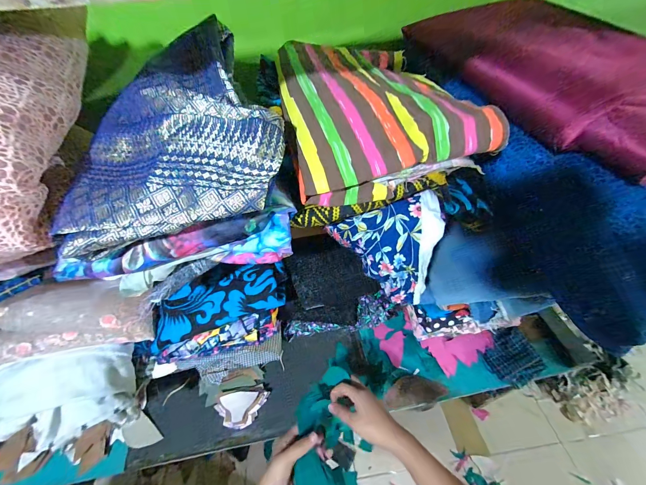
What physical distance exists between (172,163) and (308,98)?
0.148 meters

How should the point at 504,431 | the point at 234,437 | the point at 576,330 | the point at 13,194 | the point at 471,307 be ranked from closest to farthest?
the point at 13,194 < the point at 471,307 < the point at 234,437 < the point at 504,431 < the point at 576,330

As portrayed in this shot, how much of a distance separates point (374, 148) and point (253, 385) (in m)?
0.617

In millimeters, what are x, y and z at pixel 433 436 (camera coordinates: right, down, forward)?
(439, 768, 1078)

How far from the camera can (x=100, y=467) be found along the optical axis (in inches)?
22.03

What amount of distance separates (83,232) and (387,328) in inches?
26.28

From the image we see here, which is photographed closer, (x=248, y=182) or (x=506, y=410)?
(x=248, y=182)

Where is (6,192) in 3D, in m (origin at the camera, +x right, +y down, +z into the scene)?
(-0.218, -0.034, 0.187)

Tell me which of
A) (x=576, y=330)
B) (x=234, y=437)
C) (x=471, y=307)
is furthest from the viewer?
(x=576, y=330)

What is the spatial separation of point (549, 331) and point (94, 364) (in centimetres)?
174.1

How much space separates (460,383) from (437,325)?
322 mm

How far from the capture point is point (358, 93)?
0.263 metres

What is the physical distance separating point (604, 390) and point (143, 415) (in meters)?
1.735

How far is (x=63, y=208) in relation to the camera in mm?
209

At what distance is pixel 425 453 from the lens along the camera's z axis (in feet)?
1.219

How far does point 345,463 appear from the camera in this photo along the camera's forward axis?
1.045 m

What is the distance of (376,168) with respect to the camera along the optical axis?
225 millimetres

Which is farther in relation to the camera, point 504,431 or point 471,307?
point 504,431

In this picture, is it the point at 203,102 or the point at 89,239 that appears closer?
the point at 89,239

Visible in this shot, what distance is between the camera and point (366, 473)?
102.3 cm

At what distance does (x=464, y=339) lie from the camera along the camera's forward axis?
0.677 metres

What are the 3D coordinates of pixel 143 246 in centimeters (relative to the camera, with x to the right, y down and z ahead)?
(-15.3, 0.3, 23.1)

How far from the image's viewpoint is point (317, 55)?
342mm
